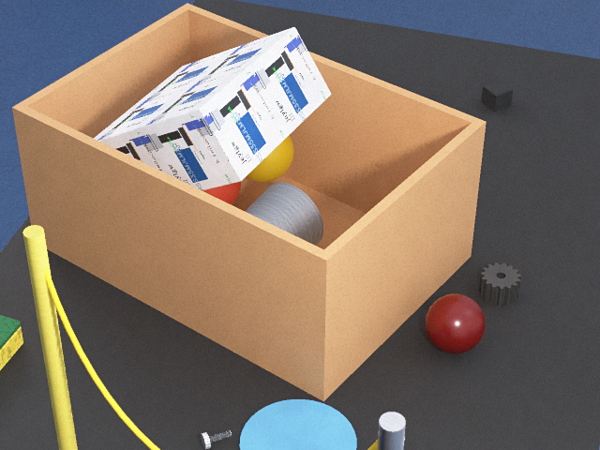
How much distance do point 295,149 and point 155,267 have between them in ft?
0.823

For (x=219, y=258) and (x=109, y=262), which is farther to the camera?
(x=109, y=262)

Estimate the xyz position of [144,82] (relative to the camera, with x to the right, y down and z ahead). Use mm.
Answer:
(-168, -154, 1405)

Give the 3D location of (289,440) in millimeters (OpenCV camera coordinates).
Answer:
(-10, 191, 1152)

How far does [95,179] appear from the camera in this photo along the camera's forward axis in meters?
1.241

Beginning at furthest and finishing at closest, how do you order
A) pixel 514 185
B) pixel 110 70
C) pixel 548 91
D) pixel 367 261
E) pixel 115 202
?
pixel 548 91, pixel 514 185, pixel 110 70, pixel 115 202, pixel 367 261

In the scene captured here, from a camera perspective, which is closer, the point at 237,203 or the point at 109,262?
the point at 109,262

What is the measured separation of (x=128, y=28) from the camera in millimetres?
3159

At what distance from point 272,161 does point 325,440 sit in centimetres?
32.5

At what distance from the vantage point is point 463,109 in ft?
5.159

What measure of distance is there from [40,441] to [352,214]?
0.432 metres

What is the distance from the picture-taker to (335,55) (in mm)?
1667

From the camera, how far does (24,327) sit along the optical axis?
4.166ft

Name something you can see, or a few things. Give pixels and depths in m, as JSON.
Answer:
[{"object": "bolt", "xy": [214, 438], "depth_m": 1.147}, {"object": "box", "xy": [222, 112], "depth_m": 1.184}]

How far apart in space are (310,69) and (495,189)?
0.952ft

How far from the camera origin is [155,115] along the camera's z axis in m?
1.233

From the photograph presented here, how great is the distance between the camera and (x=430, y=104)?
1.273m

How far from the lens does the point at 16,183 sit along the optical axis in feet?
8.760
